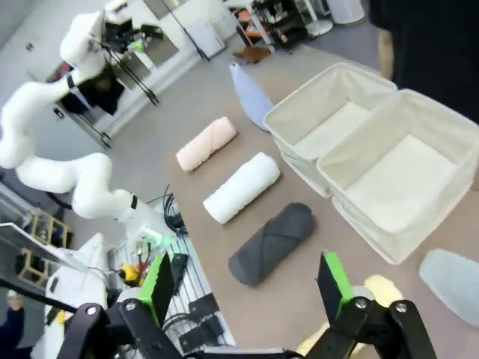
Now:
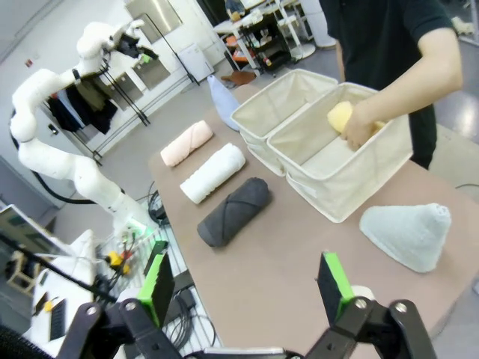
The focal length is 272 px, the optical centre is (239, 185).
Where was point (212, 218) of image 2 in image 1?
[247, 253]
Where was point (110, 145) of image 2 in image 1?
[119, 126]
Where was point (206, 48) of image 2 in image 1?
[216, 23]
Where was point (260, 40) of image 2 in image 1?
[274, 15]
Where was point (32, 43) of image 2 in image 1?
[32, 26]
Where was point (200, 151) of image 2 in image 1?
[222, 152]
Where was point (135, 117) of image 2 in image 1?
[144, 96]
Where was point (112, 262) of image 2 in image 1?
[127, 278]
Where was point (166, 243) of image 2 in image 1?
[186, 257]
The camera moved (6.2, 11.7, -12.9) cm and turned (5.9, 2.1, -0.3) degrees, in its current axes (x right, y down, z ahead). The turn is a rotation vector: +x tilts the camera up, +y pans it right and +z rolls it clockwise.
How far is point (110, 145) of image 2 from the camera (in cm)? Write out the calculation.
Match in image 1: (119, 126)
Lens distortion: too large to triangulate
Depth ~ 422.7 cm
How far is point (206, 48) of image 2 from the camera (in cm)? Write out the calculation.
Match in image 1: (216, 23)
Lens distortion: too large to triangulate
Depth ~ 418.3 cm
